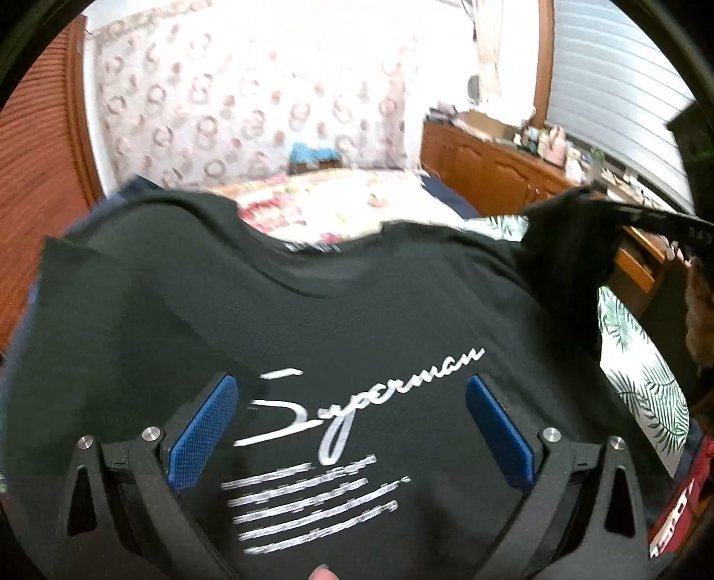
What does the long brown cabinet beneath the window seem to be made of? It seems to be made of wood.
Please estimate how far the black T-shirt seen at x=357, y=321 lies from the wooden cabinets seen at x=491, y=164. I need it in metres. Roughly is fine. 1.6
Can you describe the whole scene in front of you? You are looking at a dark T-shirt with white lettering, spread out between your gripper's fingers in what looks like a bedroom. Behind it are a bed with floral bedding and a patterned panel, with a brown cabinet holding assorted items along the right. Slatted brown doors stand on the left, and a window with blinds is at the upper right.
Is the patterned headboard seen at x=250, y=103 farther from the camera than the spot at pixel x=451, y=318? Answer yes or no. Yes.
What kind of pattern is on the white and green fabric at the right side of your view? It has a pattern of green, palm-like leaves on a white background.
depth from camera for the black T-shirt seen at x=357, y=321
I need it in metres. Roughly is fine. 0.2
